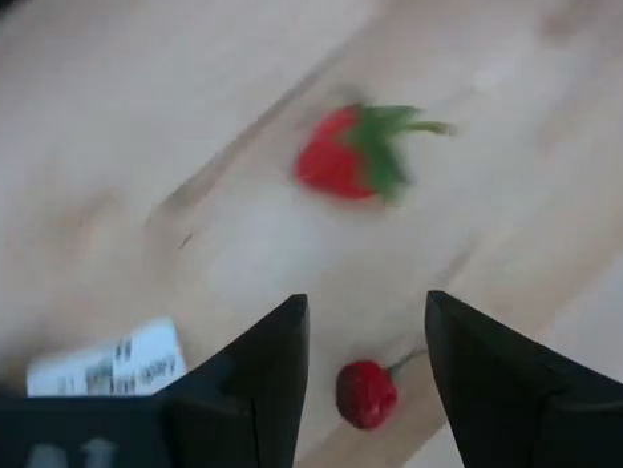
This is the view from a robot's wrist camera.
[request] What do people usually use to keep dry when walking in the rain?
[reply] An umbrella
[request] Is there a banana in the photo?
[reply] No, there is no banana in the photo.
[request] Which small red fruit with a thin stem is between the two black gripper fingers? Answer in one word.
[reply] Cherry
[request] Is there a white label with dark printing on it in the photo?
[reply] Yes, there is a white label with dark printing at the lower left.
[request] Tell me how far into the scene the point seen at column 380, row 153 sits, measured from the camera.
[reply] In camera coordinates, the point seen at column 380, row 153 has a depth of 131 mm.
